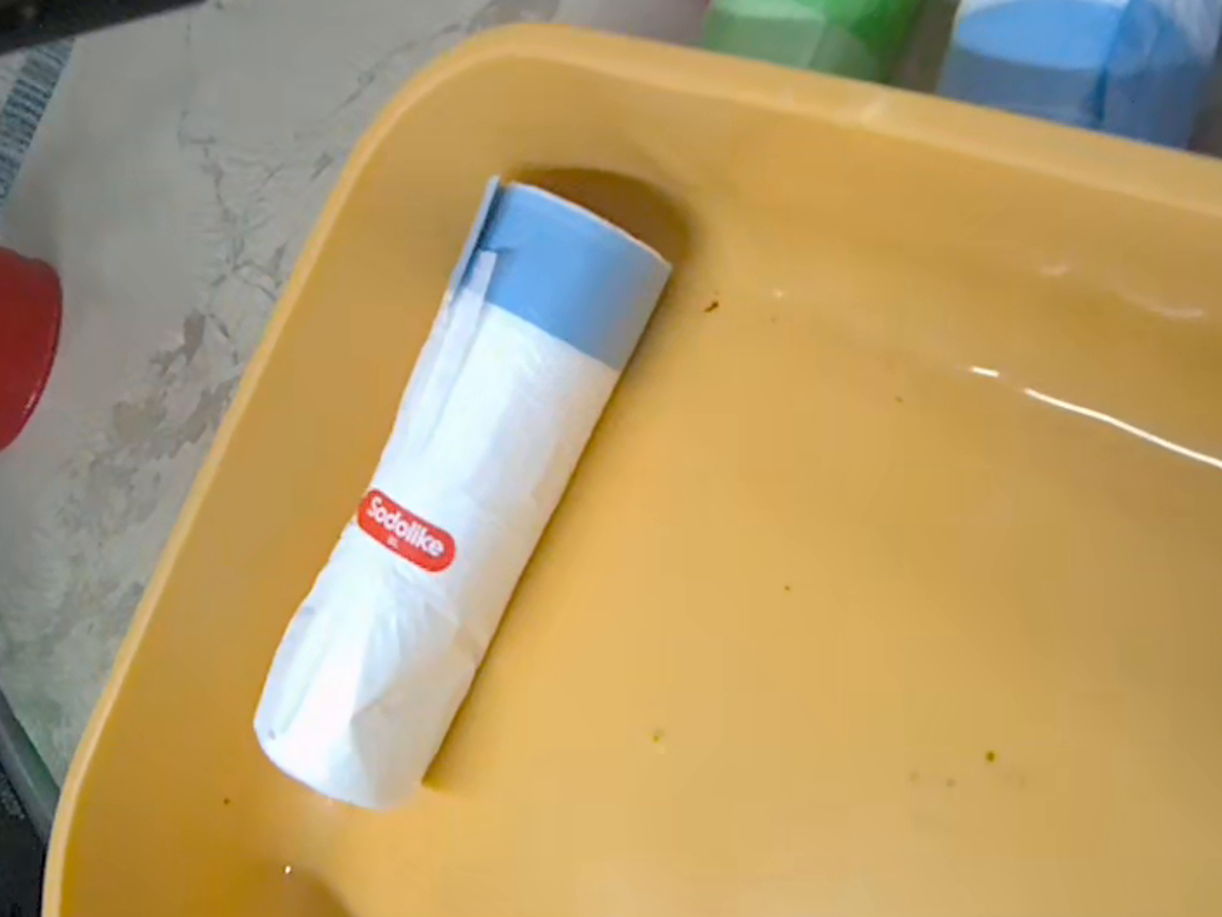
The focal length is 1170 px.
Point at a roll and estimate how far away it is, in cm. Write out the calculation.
Pixel: (453, 494)
Endpoints: (321, 794), (589, 212)
Span in the image = √((589 − 321)² + (794 − 212)²) = 641 px
Physical span ≈ 14.7 cm
Distance from the camera = focal length × physical span ÷ span in the image = 1170 × 14.7 ÷ 641 = 26.8 cm
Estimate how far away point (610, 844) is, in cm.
27.4
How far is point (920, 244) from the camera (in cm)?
23.1
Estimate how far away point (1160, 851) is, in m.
0.20
